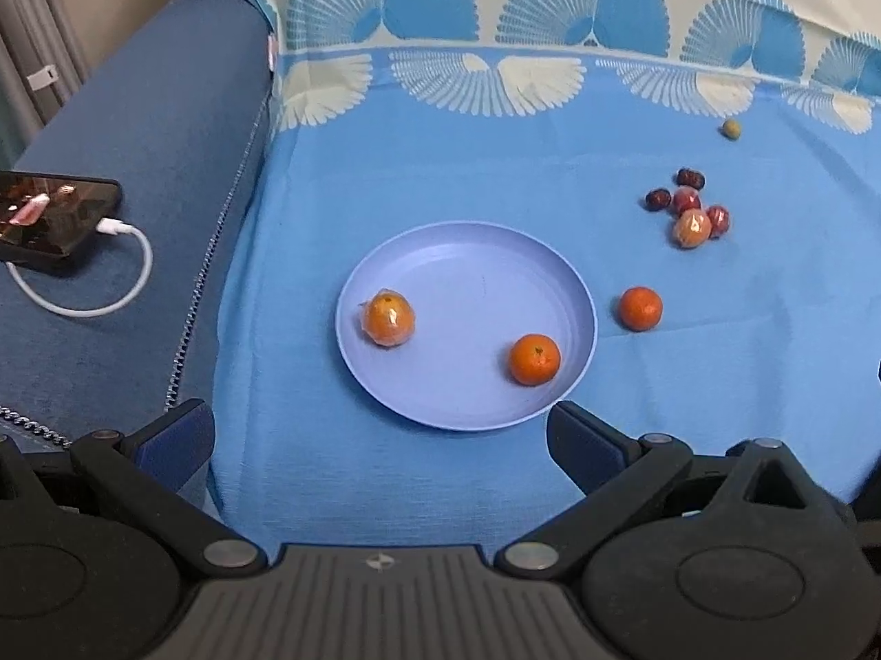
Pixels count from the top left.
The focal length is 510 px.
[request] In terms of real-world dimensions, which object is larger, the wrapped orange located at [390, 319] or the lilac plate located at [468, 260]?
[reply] the lilac plate
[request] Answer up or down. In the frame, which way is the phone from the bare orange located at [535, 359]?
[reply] up
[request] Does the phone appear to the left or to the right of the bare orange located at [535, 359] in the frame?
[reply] left
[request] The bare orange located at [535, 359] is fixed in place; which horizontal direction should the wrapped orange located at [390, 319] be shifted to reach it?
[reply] right
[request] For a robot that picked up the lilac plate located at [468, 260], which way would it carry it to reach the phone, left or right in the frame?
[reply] left
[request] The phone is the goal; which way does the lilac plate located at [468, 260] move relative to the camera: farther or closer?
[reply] closer
